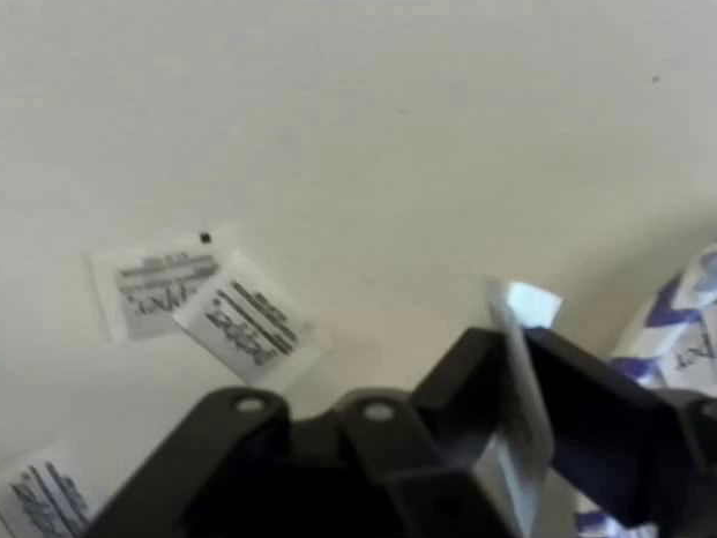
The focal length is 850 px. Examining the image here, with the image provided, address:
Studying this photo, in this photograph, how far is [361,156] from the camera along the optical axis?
0.224 meters

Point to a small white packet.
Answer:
[527,434]

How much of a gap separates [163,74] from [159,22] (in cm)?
1.2

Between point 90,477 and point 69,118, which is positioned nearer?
point 69,118

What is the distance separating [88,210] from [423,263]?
0.297ft

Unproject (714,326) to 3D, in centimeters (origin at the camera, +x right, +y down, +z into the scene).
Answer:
(10.1, 1.6, 24.3)

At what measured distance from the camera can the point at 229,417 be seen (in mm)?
121

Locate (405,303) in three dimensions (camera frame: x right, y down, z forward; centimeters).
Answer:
(1.3, 1.0, 23.7)

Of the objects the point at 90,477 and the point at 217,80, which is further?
the point at 90,477

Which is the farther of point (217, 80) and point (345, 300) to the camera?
point (345, 300)

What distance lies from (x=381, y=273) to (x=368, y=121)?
0.041 metres

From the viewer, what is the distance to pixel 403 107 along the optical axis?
0.728ft

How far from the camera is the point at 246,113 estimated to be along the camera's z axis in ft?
0.714

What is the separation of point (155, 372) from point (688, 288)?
141mm

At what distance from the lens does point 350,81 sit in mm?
219

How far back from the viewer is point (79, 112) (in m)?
0.213

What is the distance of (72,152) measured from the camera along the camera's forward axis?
0.215 metres

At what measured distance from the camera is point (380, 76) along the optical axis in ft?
0.718
